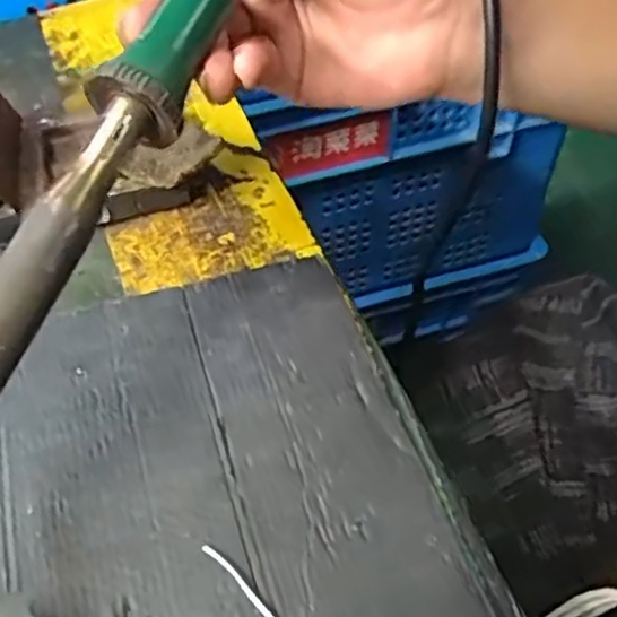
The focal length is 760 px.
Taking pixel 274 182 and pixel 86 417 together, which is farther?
pixel 274 182

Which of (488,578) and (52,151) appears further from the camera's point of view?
(52,151)

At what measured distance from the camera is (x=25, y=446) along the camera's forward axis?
275 millimetres

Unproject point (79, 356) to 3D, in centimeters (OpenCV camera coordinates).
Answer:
(-9.4, 2.0, 30.3)

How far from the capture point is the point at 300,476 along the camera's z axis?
269mm

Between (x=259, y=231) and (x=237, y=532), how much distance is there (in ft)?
0.496

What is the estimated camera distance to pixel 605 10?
1.055ft

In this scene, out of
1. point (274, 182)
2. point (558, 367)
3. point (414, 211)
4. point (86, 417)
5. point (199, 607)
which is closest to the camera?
point (199, 607)

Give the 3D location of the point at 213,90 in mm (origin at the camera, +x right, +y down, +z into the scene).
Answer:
(-32, -72, 252)

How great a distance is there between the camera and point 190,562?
0.249m

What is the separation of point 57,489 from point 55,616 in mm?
45

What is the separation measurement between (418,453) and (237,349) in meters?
0.082

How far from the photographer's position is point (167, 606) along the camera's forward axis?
24.0 centimetres

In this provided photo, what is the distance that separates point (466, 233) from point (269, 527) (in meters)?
0.672

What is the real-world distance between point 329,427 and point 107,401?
0.087m

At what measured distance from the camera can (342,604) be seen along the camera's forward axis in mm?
240

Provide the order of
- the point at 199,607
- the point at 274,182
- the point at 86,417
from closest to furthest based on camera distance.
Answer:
the point at 199,607
the point at 86,417
the point at 274,182

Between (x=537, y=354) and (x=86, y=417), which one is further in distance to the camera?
(x=537, y=354)

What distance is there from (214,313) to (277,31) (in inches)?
4.58

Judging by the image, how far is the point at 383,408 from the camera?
28.7cm

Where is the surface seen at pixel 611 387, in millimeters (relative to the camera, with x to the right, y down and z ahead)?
(155, 41, 408)

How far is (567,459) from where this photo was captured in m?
0.404

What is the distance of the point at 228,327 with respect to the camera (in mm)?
314
